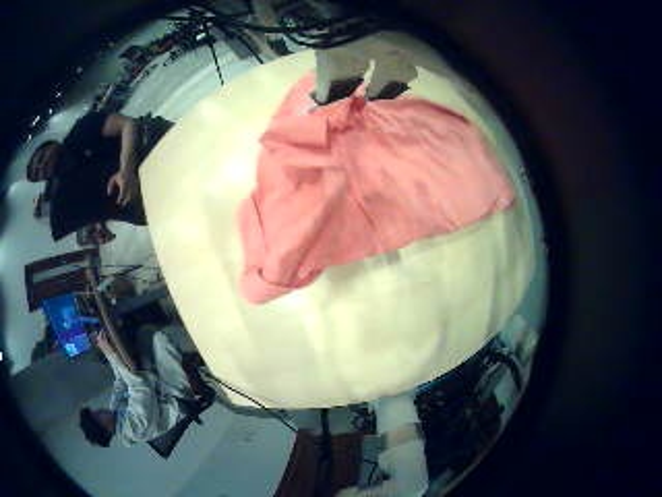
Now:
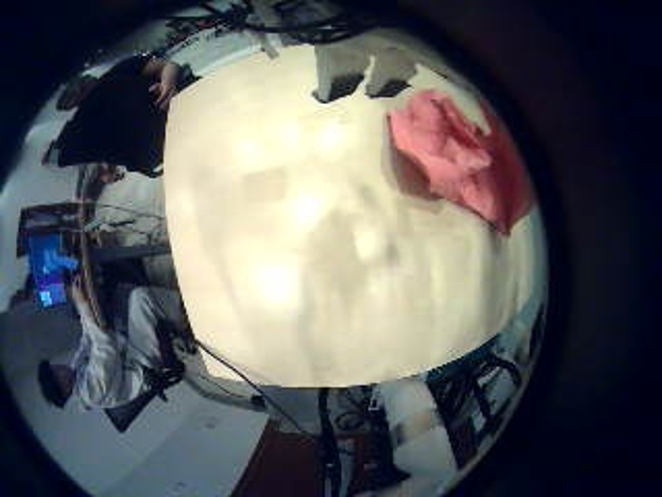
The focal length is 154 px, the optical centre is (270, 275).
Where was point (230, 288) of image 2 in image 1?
[234, 348]
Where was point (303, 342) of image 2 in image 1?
[296, 381]
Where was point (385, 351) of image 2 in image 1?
[364, 382]
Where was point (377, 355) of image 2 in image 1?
[357, 385]
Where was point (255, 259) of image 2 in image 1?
[247, 329]
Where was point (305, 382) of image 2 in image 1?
[305, 406]
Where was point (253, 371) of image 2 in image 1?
[265, 401]
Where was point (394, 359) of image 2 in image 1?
[374, 386]
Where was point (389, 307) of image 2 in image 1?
[359, 354]
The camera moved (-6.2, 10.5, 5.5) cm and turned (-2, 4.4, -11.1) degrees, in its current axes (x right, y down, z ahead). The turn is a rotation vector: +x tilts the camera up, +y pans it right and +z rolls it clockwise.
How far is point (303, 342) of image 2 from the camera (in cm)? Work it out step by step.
Same point in image 1: (296, 381)
Lens distortion: too large to triangulate
Depth ~ 23.1 cm
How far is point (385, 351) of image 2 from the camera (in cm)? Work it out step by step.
Same point in image 1: (364, 382)
Lens distortion: too large to triangulate
Depth ~ 19.2 cm
